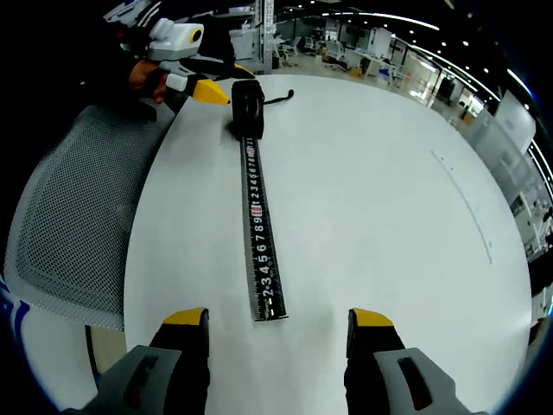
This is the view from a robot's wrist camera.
How much farther than the end hook at <269, 314> is the blade at <257, 225> from the camera, in m? Number only.
0.044
How much farther than the spot at pixel <328, 230> is the spot at pixel <273, 169> from the camera, in m? Number only.
0.040
I want to know how far the spot at pixel <273, 169> is from the spot at pixel <214, 319>. I need it in m. Number only.
0.181
Using depth, how far is the blade at <257, 225> from the end hook at <269, 314>, in m? Number only.
0.083
How far from the camera would you say the spot at pixel <223, 66> is, in m? Number only.
0.187
Report the depth value at the spot at pixel <214, 319>. I need it in m. Number only.
0.139
Along the viewing direction, how far away is the spot at pixel <219, 341>, in m? Number only.
0.129
